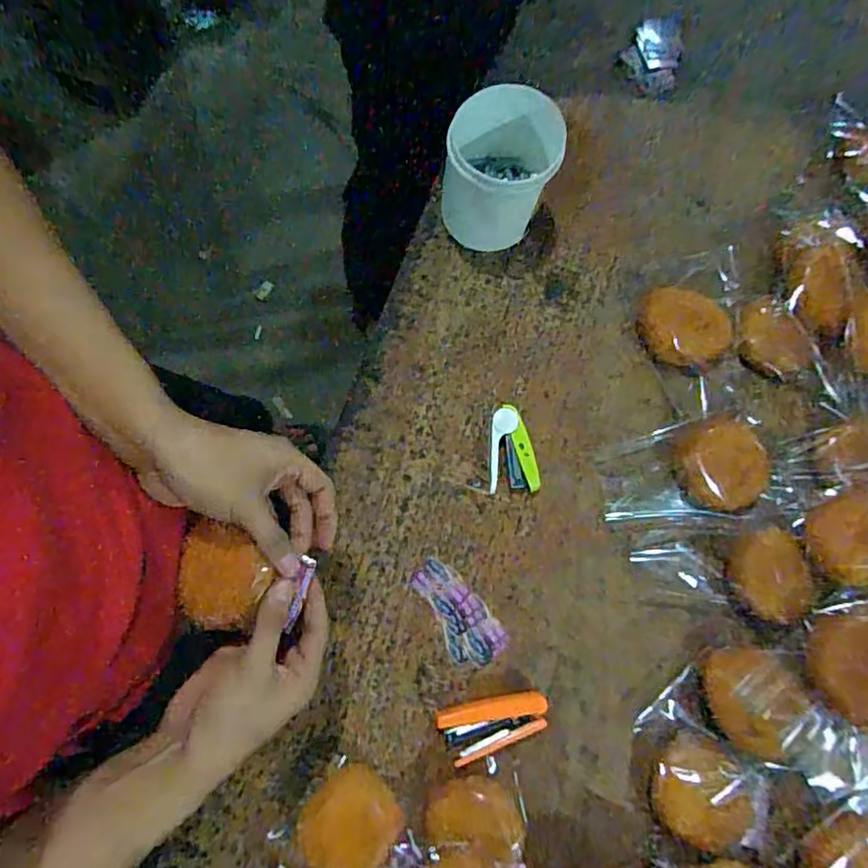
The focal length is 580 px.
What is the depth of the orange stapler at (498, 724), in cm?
52.7
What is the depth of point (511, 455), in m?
0.574
